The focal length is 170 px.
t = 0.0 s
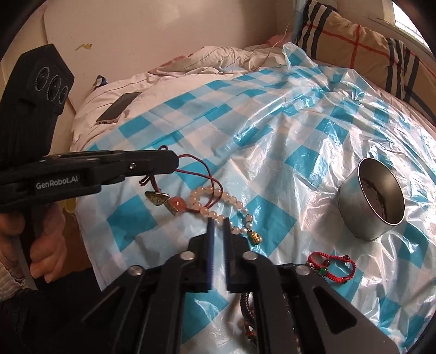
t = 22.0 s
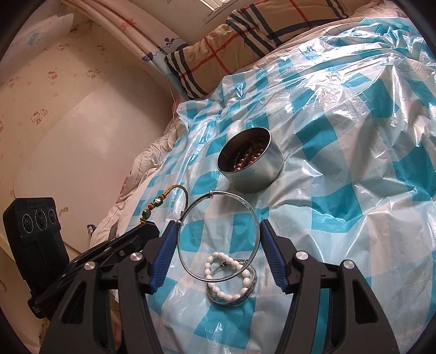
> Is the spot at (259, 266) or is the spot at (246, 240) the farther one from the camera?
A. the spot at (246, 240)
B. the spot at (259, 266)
A
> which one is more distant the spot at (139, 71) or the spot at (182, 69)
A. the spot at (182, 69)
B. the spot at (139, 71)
B
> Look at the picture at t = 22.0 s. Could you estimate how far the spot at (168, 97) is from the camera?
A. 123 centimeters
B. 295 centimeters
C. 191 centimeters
A
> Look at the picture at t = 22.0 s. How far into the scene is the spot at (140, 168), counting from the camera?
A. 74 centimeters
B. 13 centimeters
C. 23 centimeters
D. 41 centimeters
A
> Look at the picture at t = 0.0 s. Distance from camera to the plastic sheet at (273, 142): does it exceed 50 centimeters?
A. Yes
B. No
B
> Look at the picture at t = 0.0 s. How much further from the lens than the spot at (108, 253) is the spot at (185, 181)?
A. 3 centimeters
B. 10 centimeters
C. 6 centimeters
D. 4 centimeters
C
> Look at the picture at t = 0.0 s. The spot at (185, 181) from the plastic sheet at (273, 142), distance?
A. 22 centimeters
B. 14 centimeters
B
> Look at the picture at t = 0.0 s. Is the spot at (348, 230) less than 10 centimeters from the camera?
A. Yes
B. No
B
